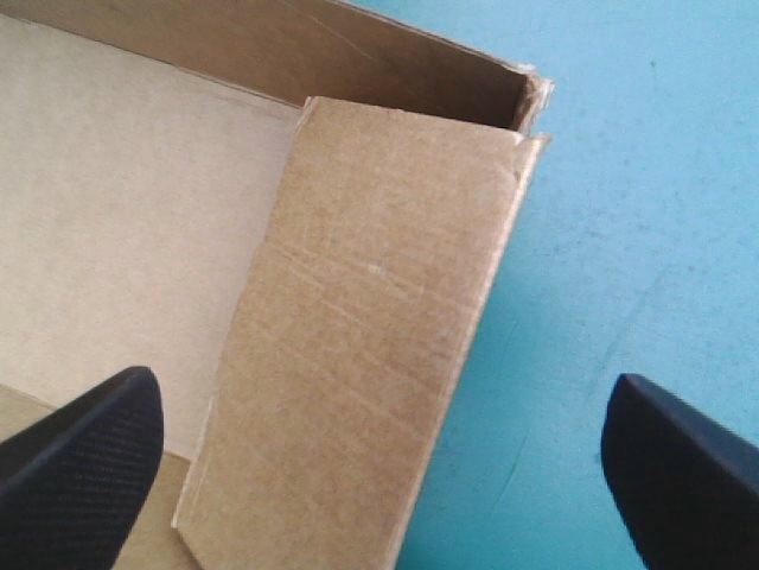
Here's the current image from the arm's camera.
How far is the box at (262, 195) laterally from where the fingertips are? Best guess: 5.7 cm left.
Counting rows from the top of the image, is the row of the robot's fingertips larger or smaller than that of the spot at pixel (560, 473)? The row number is smaller for the robot's fingertips.
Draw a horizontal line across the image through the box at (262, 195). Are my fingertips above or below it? In the image, the fingertips are below the box at (262, 195).
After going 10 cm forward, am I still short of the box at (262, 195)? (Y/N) Y
